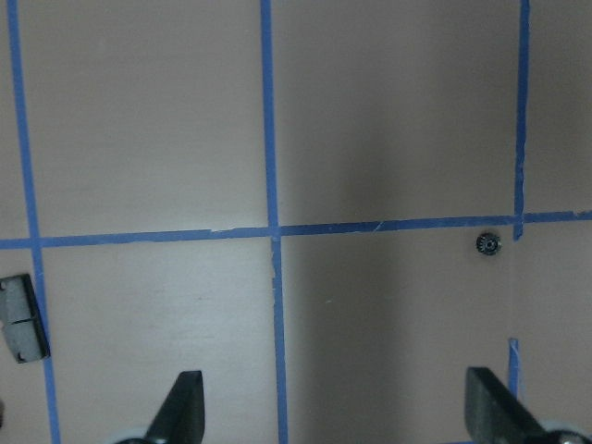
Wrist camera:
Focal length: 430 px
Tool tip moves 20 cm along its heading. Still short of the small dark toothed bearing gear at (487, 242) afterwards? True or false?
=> true
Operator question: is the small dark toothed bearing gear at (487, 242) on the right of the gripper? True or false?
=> true
